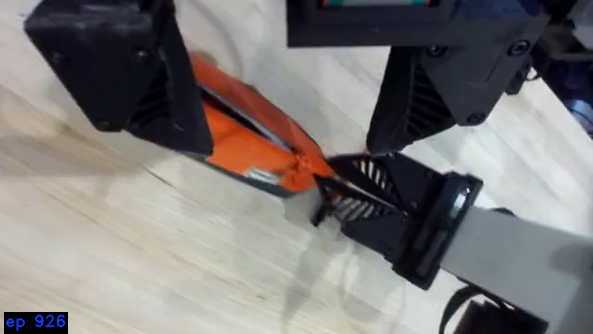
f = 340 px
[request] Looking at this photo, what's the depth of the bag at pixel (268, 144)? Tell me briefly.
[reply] I'd estimate 11.0 inches.
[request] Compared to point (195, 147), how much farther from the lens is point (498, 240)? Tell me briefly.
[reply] About 2.8 inches.
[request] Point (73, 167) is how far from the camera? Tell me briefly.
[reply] Depth: 12.2 inches.
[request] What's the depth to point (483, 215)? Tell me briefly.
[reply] 10.0 inches from the camera.
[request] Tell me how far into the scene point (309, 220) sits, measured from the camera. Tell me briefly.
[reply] It's 15.9 inches away.
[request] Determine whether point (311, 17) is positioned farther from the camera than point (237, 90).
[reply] No
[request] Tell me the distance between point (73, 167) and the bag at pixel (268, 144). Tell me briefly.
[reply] About 7.3 inches, straight-line.
